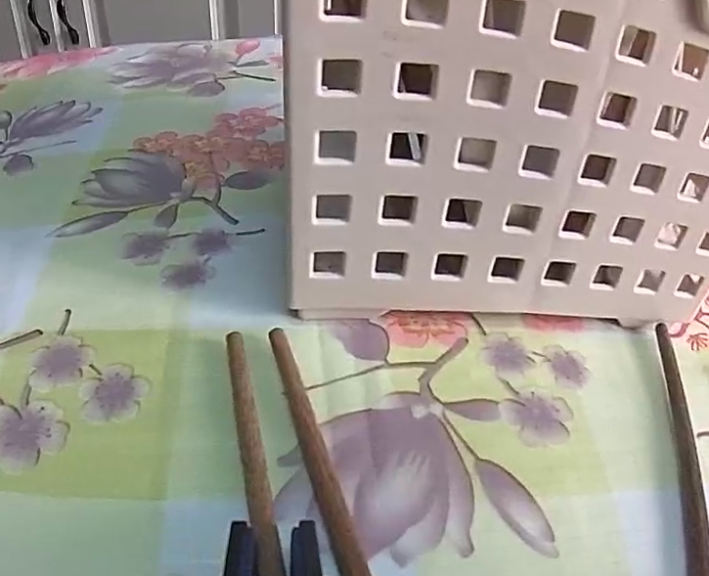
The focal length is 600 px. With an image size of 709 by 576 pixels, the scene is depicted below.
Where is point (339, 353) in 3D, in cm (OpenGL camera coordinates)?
(-0.4, -1.9, -17.2)

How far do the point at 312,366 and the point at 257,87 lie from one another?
19.8cm

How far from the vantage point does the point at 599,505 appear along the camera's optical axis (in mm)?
142

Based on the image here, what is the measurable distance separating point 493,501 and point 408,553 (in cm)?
2.7

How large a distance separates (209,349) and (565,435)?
10.3 cm

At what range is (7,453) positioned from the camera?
0.442ft

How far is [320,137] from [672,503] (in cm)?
13.3

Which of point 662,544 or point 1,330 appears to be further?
point 1,330

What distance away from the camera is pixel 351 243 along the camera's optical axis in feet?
0.523

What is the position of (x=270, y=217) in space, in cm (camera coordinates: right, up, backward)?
(-3.0, 2.6, -22.0)

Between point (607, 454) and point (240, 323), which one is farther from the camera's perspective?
point (240, 323)

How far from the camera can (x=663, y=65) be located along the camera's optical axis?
126mm

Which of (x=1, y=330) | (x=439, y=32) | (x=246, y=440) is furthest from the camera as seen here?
(x=1, y=330)

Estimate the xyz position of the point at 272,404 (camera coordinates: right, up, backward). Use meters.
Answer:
(-0.021, -0.030, -0.155)

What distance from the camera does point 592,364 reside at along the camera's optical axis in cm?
17.9

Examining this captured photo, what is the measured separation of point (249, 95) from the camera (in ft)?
0.993

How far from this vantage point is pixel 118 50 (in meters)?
0.359

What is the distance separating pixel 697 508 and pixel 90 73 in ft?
1.211

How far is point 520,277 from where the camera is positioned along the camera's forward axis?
17.2cm

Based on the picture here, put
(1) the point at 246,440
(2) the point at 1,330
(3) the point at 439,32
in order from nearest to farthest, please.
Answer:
(3) the point at 439,32 < (1) the point at 246,440 < (2) the point at 1,330

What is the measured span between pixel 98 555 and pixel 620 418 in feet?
0.483

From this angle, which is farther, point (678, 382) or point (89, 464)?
point (678, 382)

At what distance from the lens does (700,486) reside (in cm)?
14.5
